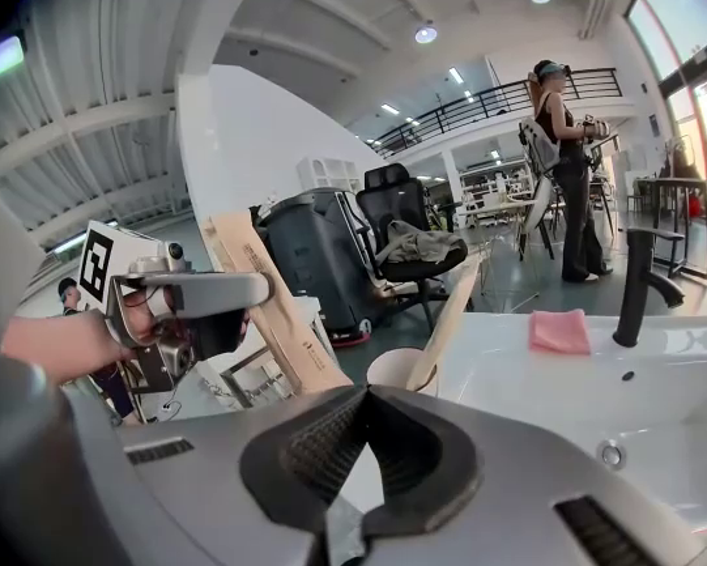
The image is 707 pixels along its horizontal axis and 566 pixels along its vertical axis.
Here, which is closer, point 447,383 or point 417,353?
point 417,353

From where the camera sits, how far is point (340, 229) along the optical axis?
127.3 centimetres

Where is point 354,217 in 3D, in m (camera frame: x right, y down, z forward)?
(0.005, -0.470, 1.389)

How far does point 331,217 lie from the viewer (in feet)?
4.028

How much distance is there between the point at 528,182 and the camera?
336.1 centimetres

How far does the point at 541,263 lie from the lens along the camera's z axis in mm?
1463

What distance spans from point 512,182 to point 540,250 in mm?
3273

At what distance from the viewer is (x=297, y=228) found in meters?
1.223

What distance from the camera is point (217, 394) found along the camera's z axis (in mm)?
1287

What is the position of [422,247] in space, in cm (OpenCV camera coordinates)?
(42.7, -22.3, 117.1)

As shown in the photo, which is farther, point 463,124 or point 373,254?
point 463,124

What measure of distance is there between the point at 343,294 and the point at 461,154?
18.716 ft

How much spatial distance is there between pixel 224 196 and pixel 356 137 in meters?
3.345

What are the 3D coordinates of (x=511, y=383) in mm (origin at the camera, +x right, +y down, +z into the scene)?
(219, 141, 206)

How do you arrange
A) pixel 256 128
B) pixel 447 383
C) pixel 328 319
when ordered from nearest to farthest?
pixel 447 383, pixel 328 319, pixel 256 128

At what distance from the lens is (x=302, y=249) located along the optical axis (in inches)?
49.48

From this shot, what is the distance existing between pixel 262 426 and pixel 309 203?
48.59 inches

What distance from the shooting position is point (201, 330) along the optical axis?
0.172m

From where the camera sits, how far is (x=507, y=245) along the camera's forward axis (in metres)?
2.280

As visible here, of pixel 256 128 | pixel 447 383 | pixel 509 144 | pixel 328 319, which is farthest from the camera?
pixel 509 144

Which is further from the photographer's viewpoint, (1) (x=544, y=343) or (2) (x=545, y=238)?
(2) (x=545, y=238)

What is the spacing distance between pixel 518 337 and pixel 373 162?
435.6cm

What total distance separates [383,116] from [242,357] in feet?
19.708
